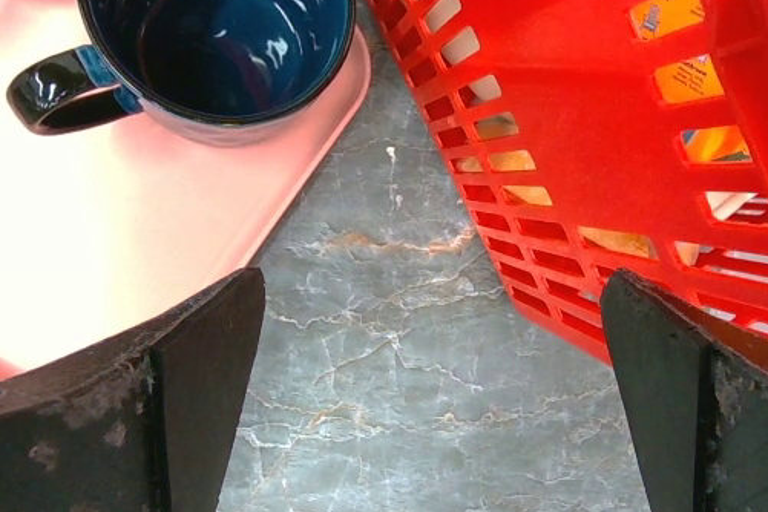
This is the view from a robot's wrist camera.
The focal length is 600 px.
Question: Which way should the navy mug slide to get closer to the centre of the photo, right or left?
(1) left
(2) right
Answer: (2) right

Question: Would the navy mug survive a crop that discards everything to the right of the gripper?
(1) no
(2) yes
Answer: (2) yes

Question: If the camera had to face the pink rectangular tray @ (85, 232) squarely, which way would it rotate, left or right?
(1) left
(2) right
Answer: (1) left

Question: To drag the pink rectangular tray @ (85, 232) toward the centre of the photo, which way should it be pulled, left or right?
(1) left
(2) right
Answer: (2) right

